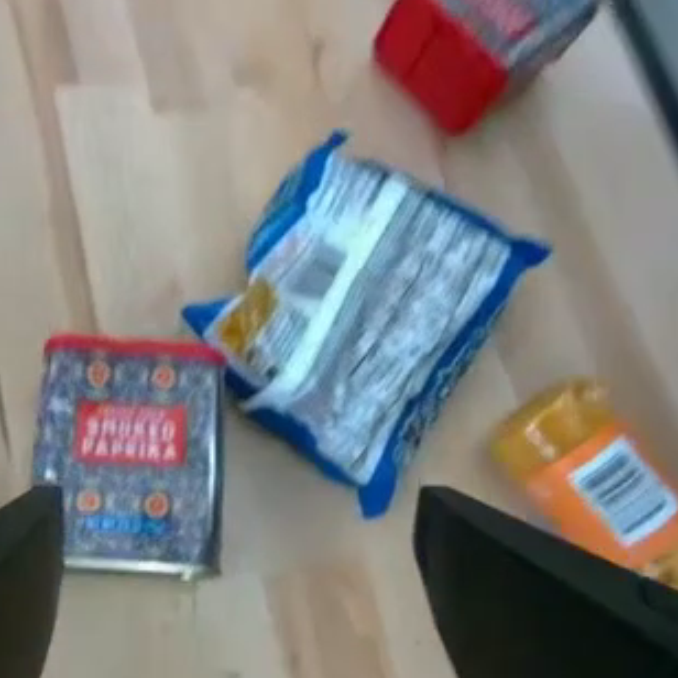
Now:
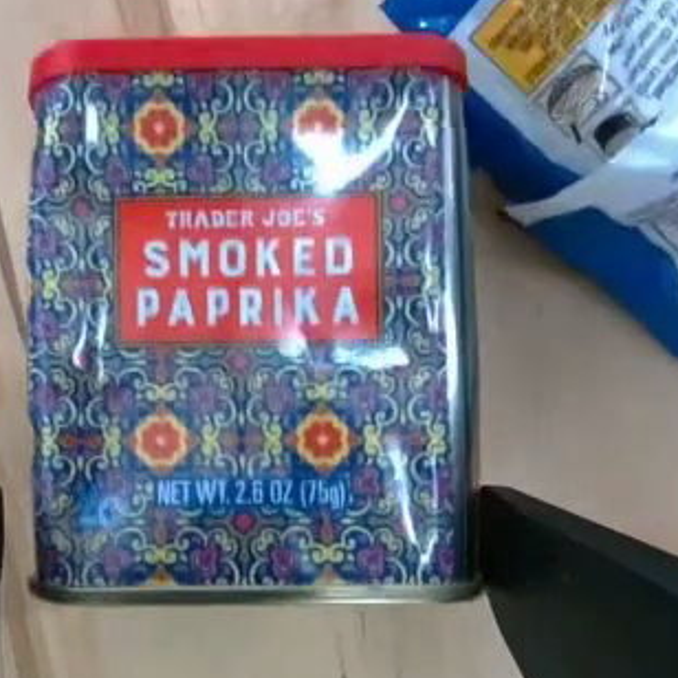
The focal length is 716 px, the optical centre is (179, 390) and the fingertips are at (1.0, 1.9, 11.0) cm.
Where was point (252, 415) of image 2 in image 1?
[127, 493]
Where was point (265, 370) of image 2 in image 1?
[135, 475]
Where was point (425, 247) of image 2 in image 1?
[204, 429]
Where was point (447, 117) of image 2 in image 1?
[215, 376]
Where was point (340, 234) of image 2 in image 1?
[169, 421]
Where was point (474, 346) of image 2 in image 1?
[222, 470]
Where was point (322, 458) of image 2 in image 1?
[155, 513]
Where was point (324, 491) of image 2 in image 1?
[155, 527]
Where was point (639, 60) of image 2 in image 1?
[278, 347]
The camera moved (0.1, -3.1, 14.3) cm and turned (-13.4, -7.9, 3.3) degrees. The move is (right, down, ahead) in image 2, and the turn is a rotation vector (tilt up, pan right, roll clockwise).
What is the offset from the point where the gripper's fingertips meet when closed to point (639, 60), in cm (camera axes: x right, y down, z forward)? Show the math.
In image 1: (278, 347)
Lens distortion: small
With the camera's turn undone = (278, 347) rotated by (13.4, 7.9, -3.3) degrees = (381, 160)
Parallax in x = 381 − 639 = -258 px
Pixels from centre = 381 − 179 = 202 px
Depth = (focal length × move right − pixels from centre × move ahead) ÷ parallax = (716 × 0.1 − 202 × 14.3) ÷ (-258) = (71.6 − 2888.6) ÷ (-258) = -2817 ÷ (-258) = 10.9 cm
Right of the camera = (x − centre x) × depth ÷ focal length = (639 − 179) × 10.9 ÷ 716 = 7.0 cm
Down from the camera = (y − centre y) × depth ÷ focal length = (60 − 390) × 10.9 ÷ 716 = -5.0 cm
Offset = (right, down, depth) − fingertips = (7.0, -5.0, 10.9) − (1.0, 1.9, 11.0) = (6.0, -6.9, -0.1) cm
If I closed now, would that point be between the fingertips? no
